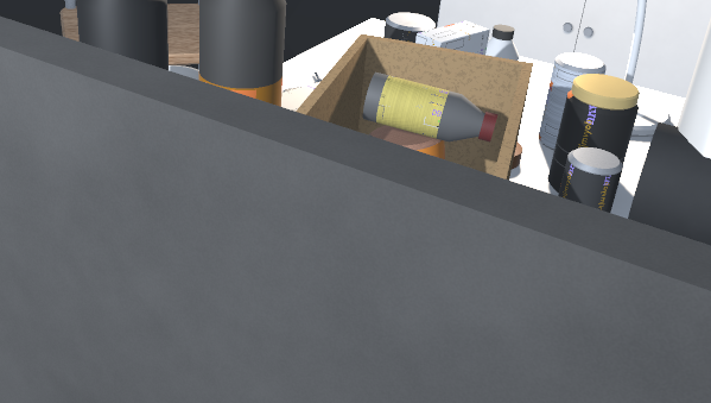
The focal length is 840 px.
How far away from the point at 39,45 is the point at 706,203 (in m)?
0.64

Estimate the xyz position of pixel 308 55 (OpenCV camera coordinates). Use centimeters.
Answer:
(-7.8, -24.0, 136.9)

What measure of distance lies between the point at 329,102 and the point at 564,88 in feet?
1.28

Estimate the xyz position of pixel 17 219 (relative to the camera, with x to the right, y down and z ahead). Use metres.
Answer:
(-0.124, 0.007, 0.304)

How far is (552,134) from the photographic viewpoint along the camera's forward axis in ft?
3.71

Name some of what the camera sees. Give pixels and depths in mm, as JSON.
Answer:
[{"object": "jar", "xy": [595, 119], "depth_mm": 964}, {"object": "bottle", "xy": [425, 109], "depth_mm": 861}]

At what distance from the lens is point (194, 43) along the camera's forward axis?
2.19 metres

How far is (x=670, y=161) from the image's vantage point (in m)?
0.77

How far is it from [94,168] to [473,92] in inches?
28.83

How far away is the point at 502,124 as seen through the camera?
969mm

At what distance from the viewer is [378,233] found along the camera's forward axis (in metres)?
0.22

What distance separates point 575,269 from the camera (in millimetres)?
200

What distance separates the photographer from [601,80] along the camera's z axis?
997 mm

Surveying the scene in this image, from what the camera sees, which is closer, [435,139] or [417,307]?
[417,307]

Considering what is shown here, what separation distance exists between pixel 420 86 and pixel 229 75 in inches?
7.82

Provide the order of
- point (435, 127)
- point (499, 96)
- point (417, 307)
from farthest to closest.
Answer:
point (499, 96) > point (435, 127) > point (417, 307)

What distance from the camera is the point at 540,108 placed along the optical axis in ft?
4.14
